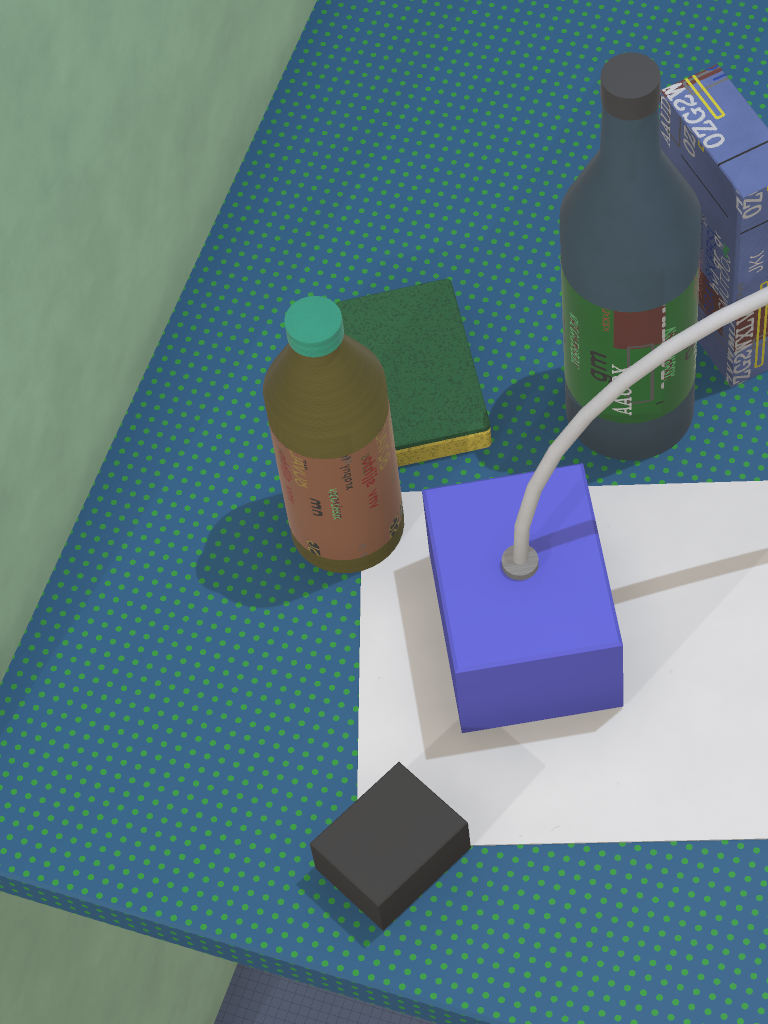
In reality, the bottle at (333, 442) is 7 cm wide.
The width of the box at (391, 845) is 7 cm.
